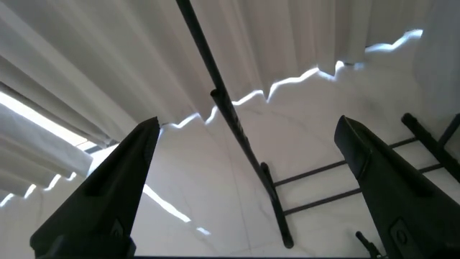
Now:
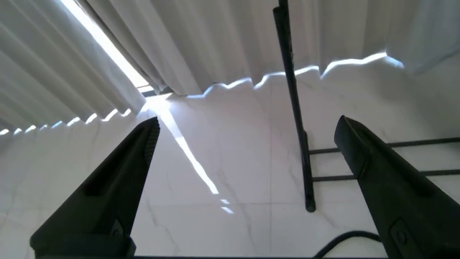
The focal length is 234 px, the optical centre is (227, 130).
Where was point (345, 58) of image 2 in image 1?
[284, 78]
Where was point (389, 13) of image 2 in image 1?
[314, 35]
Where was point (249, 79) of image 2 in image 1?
[198, 115]
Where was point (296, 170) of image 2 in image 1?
[266, 206]
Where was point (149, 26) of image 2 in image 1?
[77, 87]
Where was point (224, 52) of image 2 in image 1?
[166, 95]
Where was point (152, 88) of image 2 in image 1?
[95, 144]
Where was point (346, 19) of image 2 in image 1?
[277, 45]
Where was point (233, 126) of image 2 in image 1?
[193, 169]
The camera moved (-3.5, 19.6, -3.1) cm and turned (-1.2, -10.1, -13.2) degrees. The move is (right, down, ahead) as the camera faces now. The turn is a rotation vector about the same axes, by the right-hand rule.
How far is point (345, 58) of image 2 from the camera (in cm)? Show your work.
In image 1: (284, 78)
Lens distortion: small
With the camera's turn undone = (284, 78) rotated by (1.2, 10.1, 13.2) degrees = (342, 90)
Shift in y = 90 - 58 = 32 px
Pixels from centre = 90 - 130 = -40 px
Depth = (focal length · move down - pixels from centre · move ahead) / shift = (234 · 19.6 - (-40) · (-3.1)) / 32 = (4586.4 - 124) / 32 = 4462.4 / 32 = 139.4 cm
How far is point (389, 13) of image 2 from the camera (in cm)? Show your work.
In image 1: (314, 35)
Lens distortion: small
With the camera's turn undone = (314, 35) rotated by (1.2, 10.1, 13.2) degrees = (388, 50)
Shift in y = 50 - 13 = 37 px
Pixels from centre = 50 - 130 = -80 px
Depth = (focal length · move down - pixels from centre · move ahead) / shift = (234 · 19.6 - (-80) · (-3.1)) / 37 = (4586.4 - 248) / 37 = 4338.4 / 37 = 117.3 cm
